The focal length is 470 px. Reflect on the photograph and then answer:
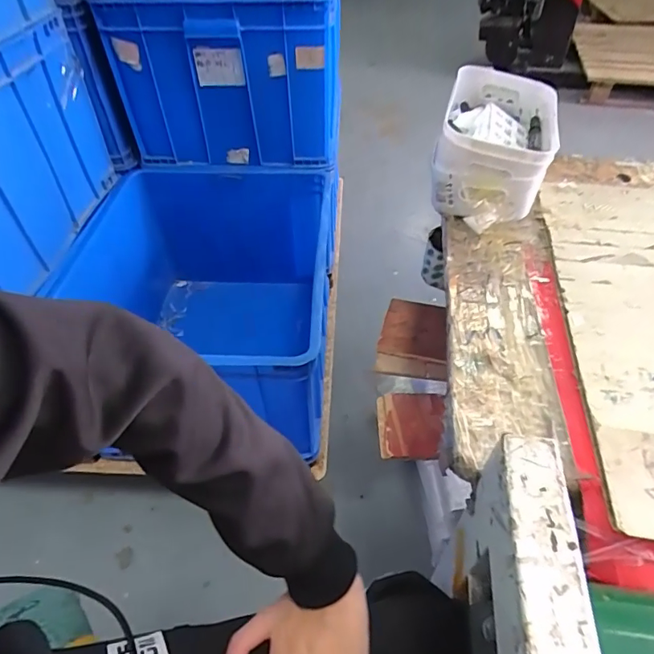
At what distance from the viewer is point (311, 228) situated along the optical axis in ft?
4.079

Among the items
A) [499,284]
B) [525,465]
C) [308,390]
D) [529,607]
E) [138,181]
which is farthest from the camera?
[138,181]

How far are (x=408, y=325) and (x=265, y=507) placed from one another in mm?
500

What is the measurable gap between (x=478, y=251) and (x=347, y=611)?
43.4cm

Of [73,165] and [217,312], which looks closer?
[73,165]

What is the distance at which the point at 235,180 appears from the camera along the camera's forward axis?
1.145 m

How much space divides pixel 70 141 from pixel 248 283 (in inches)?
22.12

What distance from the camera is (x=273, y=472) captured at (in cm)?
34.4

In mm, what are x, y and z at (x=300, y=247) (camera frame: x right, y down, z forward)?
(-74, -219, 1293)

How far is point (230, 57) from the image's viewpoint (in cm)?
99.4

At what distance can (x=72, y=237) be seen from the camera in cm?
96.6

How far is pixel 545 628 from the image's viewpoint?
0.263 metres

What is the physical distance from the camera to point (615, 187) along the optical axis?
27.12 inches

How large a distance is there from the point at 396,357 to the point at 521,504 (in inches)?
17.60

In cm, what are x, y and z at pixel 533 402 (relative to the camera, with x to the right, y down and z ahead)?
(19.4, 7.1, 44.5)

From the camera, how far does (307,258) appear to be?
131.5 cm

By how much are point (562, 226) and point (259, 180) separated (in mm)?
735

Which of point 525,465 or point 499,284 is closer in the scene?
point 525,465

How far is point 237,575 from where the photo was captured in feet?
3.127

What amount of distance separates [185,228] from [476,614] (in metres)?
1.154

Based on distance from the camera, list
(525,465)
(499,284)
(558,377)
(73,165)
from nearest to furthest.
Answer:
(525,465)
(558,377)
(499,284)
(73,165)

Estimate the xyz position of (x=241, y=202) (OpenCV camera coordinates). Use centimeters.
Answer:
(-21.9, -32.0, 121.0)

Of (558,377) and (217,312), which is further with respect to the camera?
(217,312)
